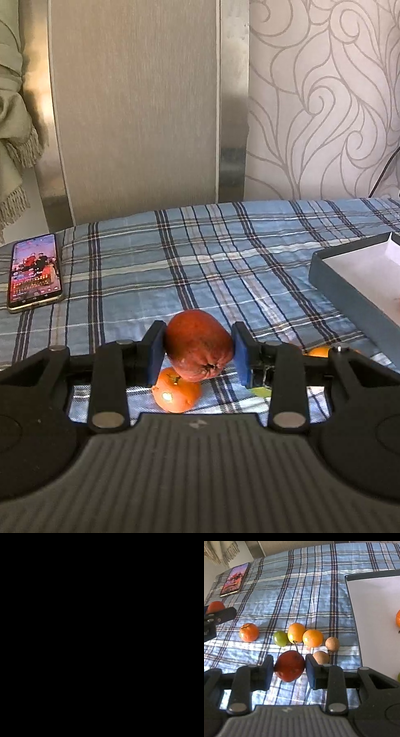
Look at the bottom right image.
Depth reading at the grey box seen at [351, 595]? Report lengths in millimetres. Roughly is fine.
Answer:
About 324 mm
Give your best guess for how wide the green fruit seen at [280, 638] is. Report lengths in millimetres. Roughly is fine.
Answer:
About 26 mm
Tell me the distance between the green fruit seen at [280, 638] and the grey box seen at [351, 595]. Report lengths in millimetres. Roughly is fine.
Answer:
About 162 mm
